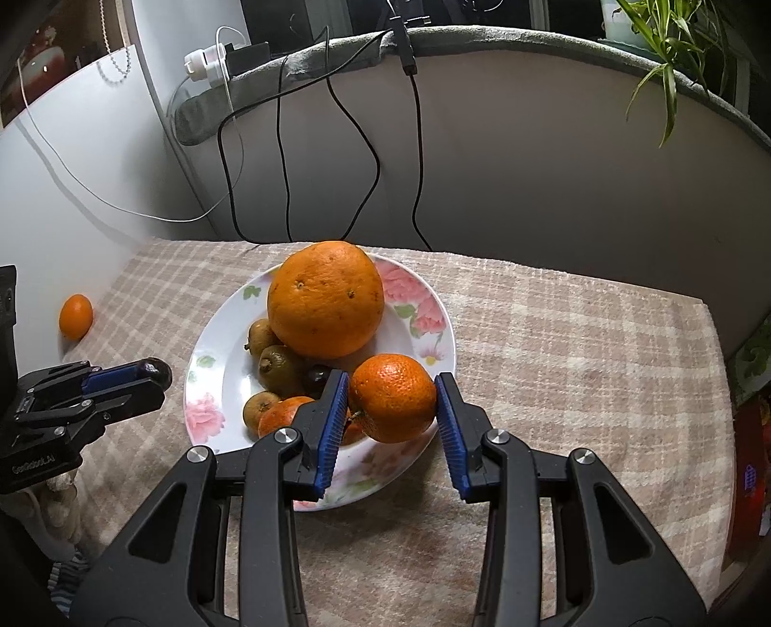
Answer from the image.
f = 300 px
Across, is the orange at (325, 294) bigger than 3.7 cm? Yes
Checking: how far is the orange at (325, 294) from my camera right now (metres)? 0.155 m
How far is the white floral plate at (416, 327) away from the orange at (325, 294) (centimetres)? 5.8 cm
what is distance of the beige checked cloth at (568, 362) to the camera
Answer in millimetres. 166 mm
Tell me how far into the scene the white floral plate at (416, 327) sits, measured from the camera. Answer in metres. 0.177 m
